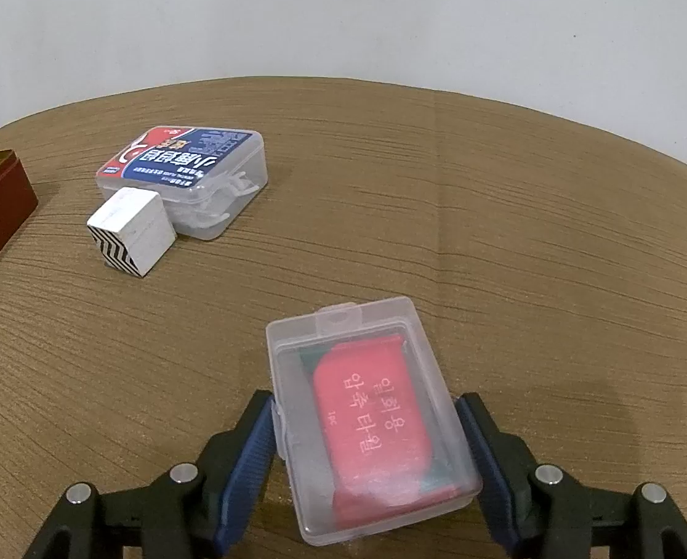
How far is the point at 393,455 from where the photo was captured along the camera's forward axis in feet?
0.296

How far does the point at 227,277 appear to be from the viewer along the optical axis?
17.4 cm

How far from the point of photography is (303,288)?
0.167 m

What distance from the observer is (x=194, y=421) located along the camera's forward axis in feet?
0.416

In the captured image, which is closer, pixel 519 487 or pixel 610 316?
pixel 519 487

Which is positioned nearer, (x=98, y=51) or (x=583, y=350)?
(x=583, y=350)

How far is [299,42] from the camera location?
0.325 metres

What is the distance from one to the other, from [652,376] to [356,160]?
210 millimetres

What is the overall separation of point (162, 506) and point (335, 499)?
44mm

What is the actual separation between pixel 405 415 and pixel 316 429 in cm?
2.5

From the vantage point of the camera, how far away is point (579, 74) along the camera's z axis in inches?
10.68

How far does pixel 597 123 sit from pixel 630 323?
0.875ft

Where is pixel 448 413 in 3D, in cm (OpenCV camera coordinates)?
(2.9, 3.7, 9.7)

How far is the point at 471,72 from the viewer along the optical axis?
1.011 ft

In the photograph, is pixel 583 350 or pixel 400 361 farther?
pixel 583 350

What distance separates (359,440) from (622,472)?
10.8cm

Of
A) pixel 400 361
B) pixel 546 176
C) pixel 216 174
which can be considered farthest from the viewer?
pixel 546 176

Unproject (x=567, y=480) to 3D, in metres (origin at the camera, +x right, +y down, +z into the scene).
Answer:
(0.050, 0.045, 0.064)

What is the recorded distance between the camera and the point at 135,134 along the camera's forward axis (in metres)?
0.292

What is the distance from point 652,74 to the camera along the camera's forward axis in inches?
9.29

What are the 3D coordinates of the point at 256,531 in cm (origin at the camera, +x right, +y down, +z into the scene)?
(-3.0, 8.1, 10.0)

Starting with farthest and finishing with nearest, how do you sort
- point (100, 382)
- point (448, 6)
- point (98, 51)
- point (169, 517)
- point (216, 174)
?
point (98, 51) > point (448, 6) > point (216, 174) > point (100, 382) > point (169, 517)

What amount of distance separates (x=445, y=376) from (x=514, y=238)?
3.67 inches
